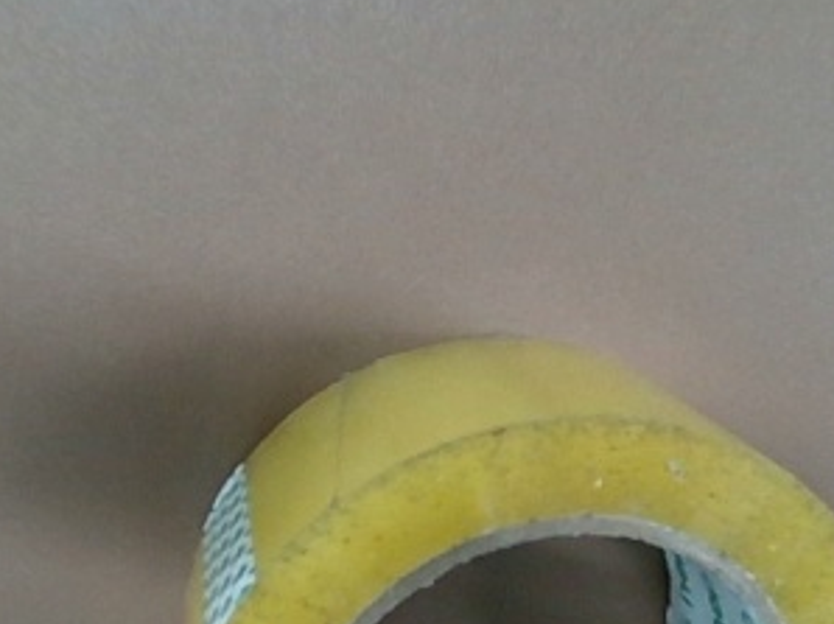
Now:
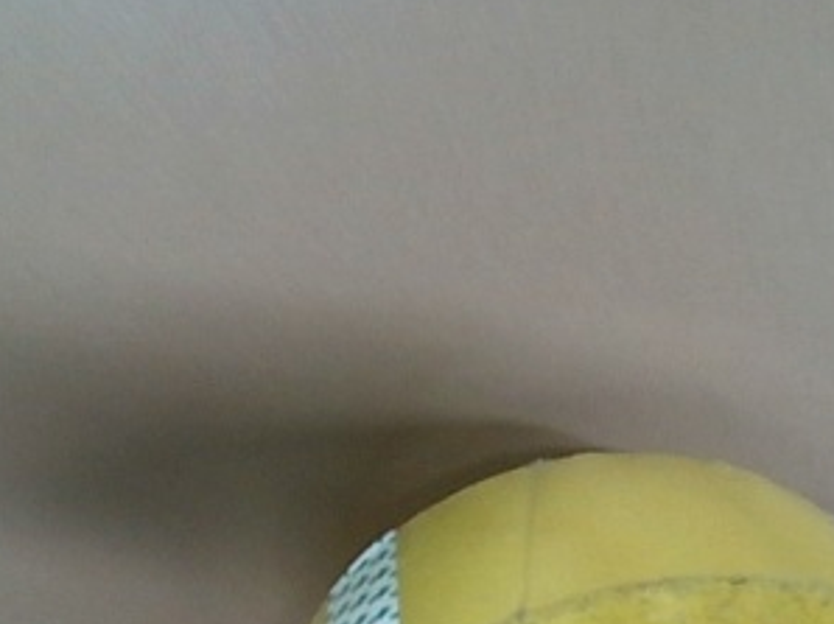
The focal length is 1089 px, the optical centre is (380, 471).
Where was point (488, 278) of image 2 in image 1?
[453, 46]
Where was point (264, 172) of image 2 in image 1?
out of view
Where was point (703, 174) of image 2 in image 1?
out of view
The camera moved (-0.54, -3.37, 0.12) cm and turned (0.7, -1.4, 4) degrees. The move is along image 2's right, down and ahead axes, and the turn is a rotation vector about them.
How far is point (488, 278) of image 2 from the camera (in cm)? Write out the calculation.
Same point in image 1: (453, 46)
Lens distortion: small
Without the rotation = (453, 46) rotated by (-0.7, 1.4, -4) degrees = (450, 56)
Disparity in y = 56 - 278 = -222 px
Pixels from centre = 56 - 471 = -415 px
Depth = (focal length × move down - pixels from centre × move ahead) / disparity = (1089 × (-3.37) - (-415) × 0.12) / (-222) = (-3669.93 - (-49.8)) / (-222) = -3620.13 / (-222) = 16.3 cm
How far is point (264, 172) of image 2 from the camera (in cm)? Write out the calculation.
Same point in image 1: out of view, so can't triangulate
Depth ≈ 15.2 cm
